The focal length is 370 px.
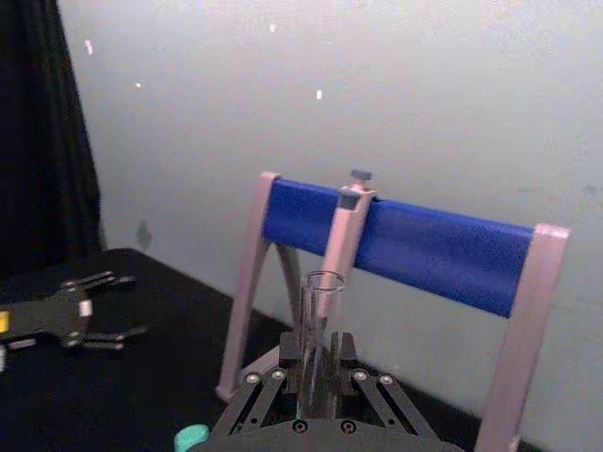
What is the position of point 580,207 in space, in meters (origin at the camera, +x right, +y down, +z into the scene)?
(0.256, -0.017, 0.334)

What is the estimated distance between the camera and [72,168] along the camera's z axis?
0.905m

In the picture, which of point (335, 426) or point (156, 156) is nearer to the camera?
point (335, 426)

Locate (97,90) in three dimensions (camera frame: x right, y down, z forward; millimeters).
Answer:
(-454, -306, 830)

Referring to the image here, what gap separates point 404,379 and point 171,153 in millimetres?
571

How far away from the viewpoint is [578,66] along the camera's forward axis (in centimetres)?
31.3

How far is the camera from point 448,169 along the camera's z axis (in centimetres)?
40.0

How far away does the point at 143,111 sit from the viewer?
0.742 m

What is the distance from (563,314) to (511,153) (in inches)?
6.64

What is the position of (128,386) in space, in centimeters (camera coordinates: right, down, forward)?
(-21.7, 20.4, 46.9)

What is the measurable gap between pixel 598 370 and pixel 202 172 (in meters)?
0.614

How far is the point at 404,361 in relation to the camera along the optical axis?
19.51 inches

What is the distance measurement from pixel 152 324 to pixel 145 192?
331 millimetres

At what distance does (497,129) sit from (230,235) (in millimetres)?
458

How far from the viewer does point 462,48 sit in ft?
1.194

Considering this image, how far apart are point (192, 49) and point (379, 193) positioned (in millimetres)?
401

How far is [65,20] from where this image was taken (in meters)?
0.838

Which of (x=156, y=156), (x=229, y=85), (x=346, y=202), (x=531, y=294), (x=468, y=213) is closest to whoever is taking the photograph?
(x=531, y=294)

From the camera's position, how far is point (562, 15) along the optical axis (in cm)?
31.1

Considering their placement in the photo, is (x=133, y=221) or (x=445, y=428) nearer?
(x=445, y=428)

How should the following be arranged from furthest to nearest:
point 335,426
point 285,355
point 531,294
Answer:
point 531,294 > point 285,355 > point 335,426

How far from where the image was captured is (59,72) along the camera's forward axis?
85.4 centimetres

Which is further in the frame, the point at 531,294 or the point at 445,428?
the point at 445,428
